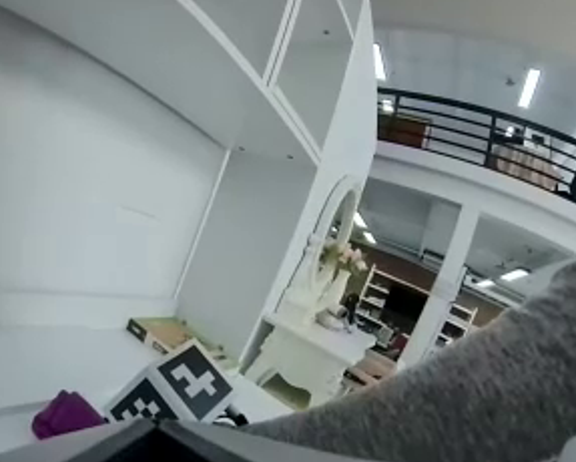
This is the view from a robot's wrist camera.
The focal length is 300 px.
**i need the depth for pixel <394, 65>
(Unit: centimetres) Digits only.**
465.7

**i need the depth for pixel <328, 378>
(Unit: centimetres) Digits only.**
130.6

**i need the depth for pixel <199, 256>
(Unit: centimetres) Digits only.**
77.0

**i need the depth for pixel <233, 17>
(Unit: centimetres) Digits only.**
47.3

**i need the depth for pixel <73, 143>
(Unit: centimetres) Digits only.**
40.9

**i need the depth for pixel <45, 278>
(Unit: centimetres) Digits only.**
41.0

